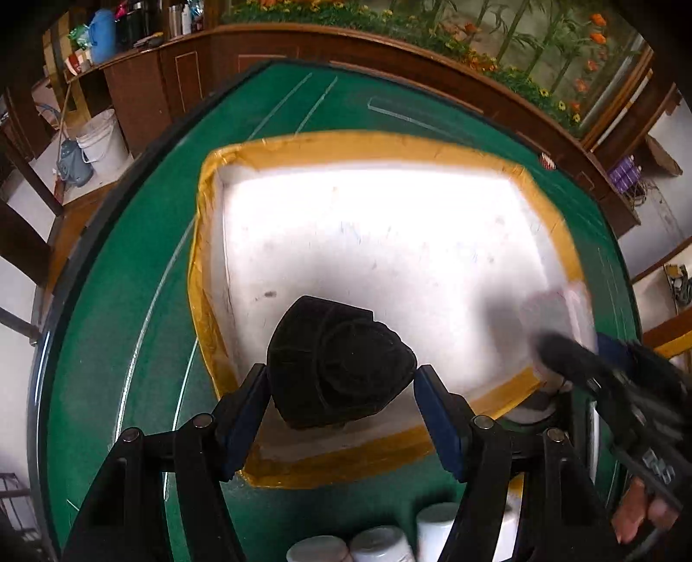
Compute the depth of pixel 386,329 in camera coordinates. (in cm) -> About 12.0 cm.
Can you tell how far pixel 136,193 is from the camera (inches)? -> Pixel 136,193 sits about 7.2 in away.
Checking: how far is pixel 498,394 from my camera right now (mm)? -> Pixel 498,394 sits about 153 mm away.
